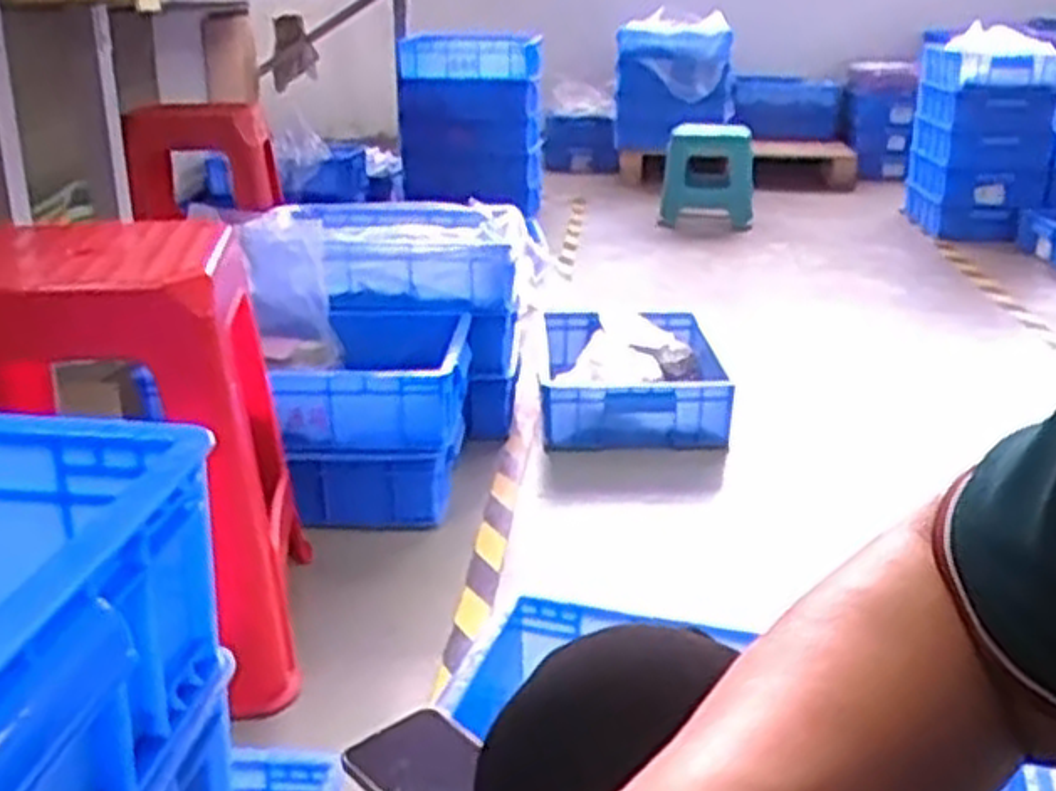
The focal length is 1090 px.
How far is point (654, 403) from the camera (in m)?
1.808
